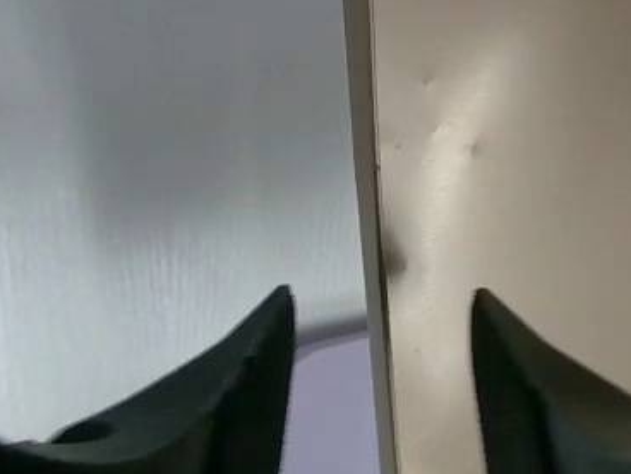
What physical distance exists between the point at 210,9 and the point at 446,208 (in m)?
0.143

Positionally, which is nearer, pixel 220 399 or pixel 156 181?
pixel 220 399

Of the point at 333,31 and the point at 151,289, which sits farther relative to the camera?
the point at 333,31

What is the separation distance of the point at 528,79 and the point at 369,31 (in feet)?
0.178

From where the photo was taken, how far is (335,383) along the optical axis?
34.8cm

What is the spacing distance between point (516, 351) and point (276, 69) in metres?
0.204

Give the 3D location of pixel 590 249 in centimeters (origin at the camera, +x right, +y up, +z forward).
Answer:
(7.9, -0.4, 18.7)

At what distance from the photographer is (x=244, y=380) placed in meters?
0.094

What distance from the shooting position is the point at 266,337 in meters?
0.112

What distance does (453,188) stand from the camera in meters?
0.158

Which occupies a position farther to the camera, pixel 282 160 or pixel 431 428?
pixel 282 160

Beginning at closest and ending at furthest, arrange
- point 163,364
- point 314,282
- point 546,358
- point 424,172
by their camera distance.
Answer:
1. point 546,358
2. point 424,172
3. point 163,364
4. point 314,282

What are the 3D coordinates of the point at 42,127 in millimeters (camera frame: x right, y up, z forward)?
(-89, 36, 231)

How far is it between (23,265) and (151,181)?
2.05 inches

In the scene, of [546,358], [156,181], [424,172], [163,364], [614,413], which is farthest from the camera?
[163,364]

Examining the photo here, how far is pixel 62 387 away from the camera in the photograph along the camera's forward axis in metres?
0.260

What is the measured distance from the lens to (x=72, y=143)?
239 millimetres

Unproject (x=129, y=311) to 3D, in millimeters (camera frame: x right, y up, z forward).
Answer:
(-71, -28, 269)

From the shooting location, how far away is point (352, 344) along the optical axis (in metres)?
0.349

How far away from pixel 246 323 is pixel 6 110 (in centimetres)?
14.5

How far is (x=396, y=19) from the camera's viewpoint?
0.136 metres

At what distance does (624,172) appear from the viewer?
0.183m
